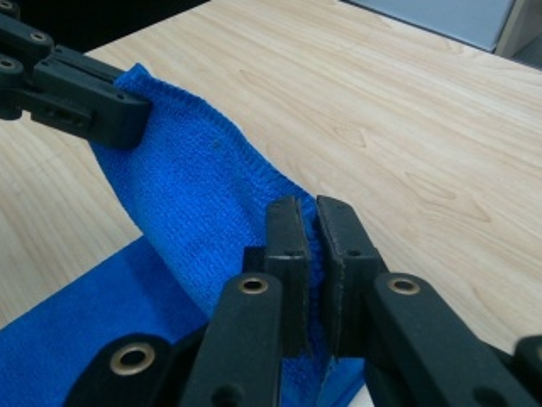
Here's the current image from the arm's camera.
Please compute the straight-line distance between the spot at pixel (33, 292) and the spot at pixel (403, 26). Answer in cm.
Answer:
41.6 cm
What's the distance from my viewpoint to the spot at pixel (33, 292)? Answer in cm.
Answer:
22.1 cm
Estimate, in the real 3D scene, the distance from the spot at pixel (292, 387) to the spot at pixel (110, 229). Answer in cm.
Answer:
19.9 cm
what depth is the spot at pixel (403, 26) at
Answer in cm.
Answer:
39.5 cm
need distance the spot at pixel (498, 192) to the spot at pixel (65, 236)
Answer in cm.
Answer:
29.1 cm
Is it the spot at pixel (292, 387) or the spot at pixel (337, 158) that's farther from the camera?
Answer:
The spot at pixel (337, 158)
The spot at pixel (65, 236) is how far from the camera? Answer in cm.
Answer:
24.5 cm
